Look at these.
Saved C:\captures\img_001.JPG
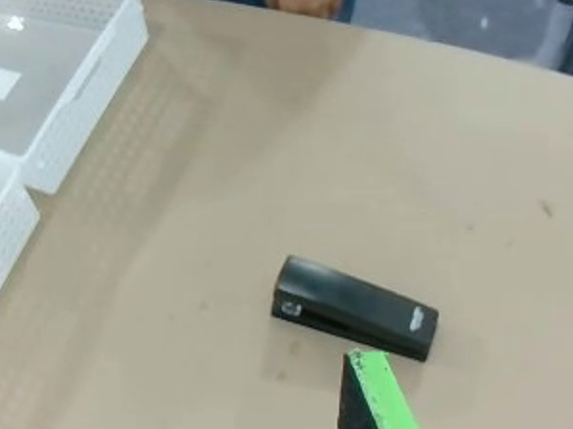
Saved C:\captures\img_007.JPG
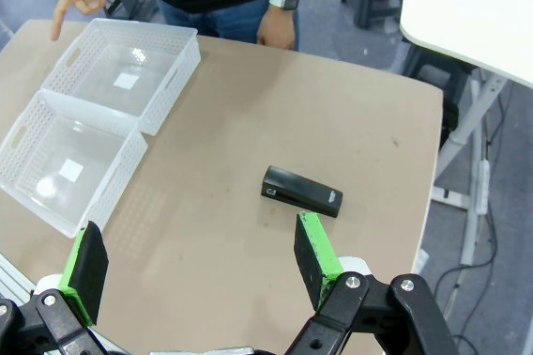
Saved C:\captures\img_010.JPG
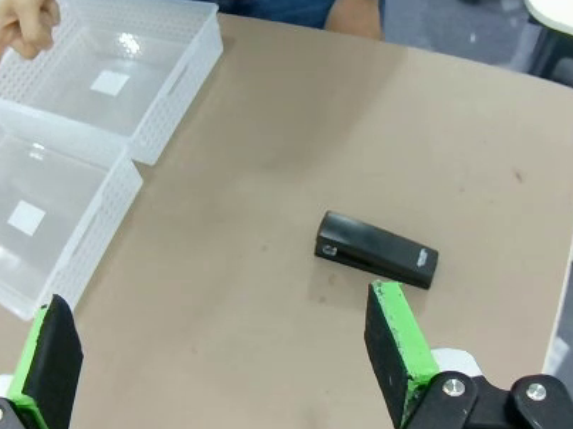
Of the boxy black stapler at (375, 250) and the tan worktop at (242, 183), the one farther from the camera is the tan worktop.
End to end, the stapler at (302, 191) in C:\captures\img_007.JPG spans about 11.3 cm.
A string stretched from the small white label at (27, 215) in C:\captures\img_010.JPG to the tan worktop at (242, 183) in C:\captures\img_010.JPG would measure 28.1 cm.
